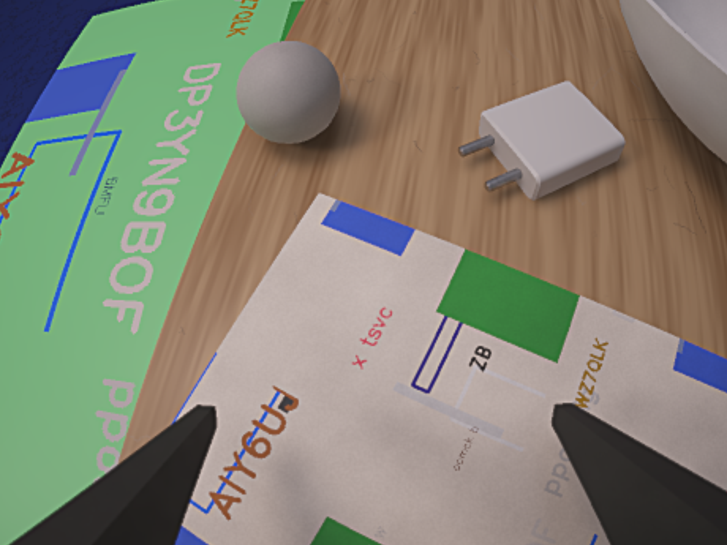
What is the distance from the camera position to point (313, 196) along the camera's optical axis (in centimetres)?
18.8

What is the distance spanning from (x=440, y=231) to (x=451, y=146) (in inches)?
1.64

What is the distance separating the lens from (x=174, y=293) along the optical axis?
174 millimetres

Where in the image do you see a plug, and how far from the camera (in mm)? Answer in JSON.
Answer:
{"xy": [546, 139], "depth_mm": 171}

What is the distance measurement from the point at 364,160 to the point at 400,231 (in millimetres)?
37

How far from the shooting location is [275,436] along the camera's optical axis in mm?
147

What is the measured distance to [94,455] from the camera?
0.15m

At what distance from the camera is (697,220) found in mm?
167

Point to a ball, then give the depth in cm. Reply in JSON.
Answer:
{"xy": [288, 92], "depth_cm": 16.7}

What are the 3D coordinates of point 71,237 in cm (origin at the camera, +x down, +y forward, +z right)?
(-1.5, 19.2, -13.2)

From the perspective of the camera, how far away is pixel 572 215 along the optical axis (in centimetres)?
17.3

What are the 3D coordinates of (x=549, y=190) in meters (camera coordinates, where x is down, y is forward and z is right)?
(-0.031, 0.173, 0.071)

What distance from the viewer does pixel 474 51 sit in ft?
0.72

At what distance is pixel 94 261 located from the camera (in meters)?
0.18
